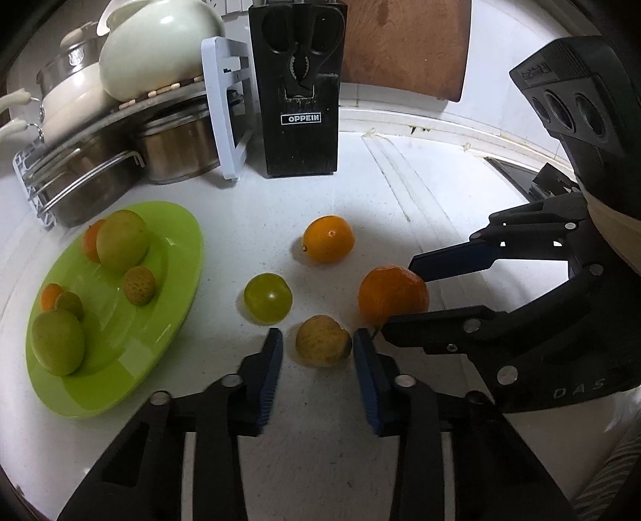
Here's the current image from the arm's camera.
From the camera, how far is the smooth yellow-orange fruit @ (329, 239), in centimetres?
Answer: 16.3 centimetres
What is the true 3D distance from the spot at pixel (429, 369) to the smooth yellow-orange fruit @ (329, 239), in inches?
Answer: 4.1 inches
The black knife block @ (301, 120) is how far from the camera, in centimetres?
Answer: 22.2 centimetres
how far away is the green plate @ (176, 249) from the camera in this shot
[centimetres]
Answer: 17.2 centimetres
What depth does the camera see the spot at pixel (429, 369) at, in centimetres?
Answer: 12.8 centimetres
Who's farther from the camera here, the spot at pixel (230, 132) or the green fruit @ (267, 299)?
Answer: the spot at pixel (230, 132)
